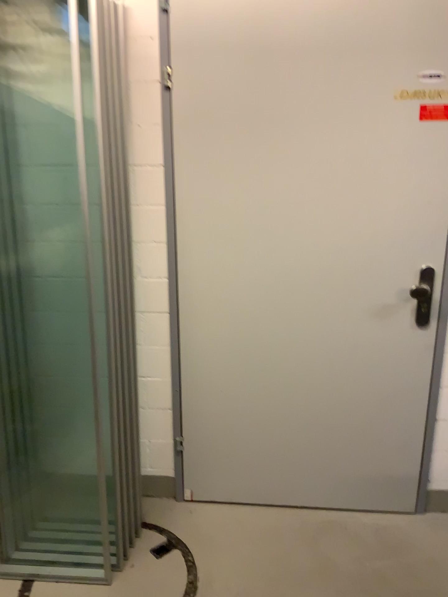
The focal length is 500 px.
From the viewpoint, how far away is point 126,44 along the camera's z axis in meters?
1.80

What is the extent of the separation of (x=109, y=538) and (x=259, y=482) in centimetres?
69

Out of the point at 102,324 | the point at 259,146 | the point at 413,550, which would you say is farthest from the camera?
the point at 413,550

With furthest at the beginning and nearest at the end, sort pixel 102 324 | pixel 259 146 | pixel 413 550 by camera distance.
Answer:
pixel 413 550 > pixel 259 146 > pixel 102 324

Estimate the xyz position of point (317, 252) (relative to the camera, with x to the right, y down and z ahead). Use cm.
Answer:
(37, -16, 193)

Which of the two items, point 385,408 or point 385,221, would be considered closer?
point 385,221

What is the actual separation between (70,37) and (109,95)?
0.72ft

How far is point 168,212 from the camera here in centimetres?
195

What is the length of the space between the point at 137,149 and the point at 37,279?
71 centimetres

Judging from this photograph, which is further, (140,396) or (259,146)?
(140,396)

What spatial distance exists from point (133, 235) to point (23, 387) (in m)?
0.78

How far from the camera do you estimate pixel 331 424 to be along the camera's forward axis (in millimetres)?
2121

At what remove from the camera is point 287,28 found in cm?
172

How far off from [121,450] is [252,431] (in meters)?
0.58

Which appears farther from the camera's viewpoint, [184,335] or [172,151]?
[184,335]

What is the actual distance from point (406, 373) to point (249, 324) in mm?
664

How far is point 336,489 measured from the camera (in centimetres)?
220

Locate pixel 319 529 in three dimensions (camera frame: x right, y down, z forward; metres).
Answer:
(0.40, 0.99, 2.09)

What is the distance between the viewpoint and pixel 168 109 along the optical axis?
6.04 feet

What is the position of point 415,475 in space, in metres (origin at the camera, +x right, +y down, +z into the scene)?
(0.83, 0.79, 2.15)

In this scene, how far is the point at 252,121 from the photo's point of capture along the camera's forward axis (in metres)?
1.82

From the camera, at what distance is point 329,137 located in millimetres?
1814

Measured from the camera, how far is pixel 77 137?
1700mm
